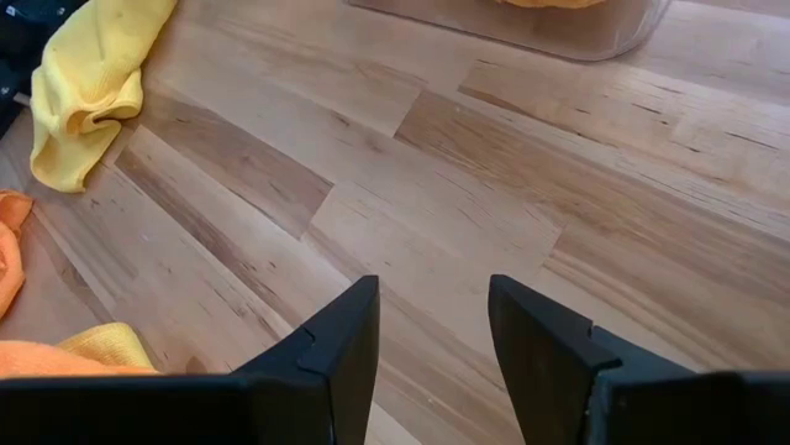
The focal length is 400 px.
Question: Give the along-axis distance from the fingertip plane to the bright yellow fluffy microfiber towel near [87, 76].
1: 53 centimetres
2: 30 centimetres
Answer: 2: 30 centimetres

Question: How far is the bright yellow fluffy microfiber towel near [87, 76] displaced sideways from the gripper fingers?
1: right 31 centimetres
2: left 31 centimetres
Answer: 2: left 31 centimetres

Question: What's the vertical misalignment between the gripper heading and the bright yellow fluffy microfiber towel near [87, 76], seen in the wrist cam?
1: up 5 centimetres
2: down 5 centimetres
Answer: 1: up 5 centimetres

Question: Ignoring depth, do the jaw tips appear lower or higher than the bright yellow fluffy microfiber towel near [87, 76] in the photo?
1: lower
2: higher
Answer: 1: lower

